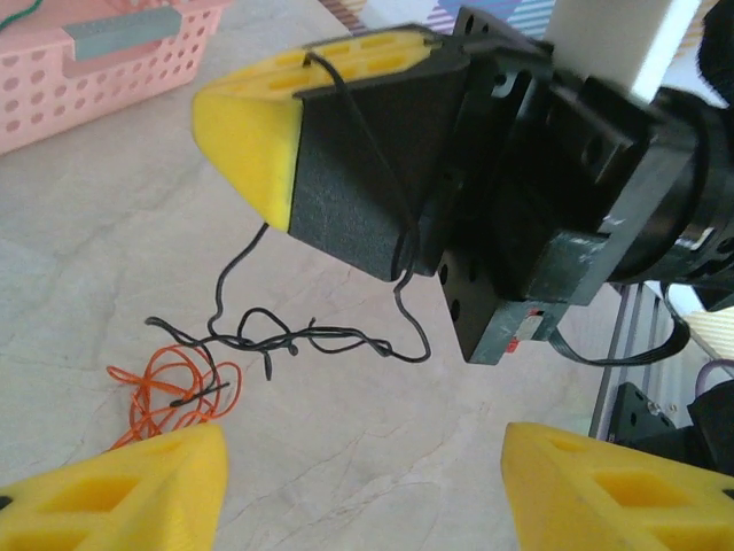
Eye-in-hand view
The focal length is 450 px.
- Seen from my wrist camera, is the pink basket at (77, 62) above or below my line, and how far (cm)? Return JSON. Count down as positive.
- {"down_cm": -7.1}
- How big is the sideways gap from the hand to the pink basket, and which way (cm)? Return JSON. Positive means left.
- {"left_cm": 15.9}
- How far does the camera sit from the pink basket (cm)? Return JSON.
- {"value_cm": 25.0}
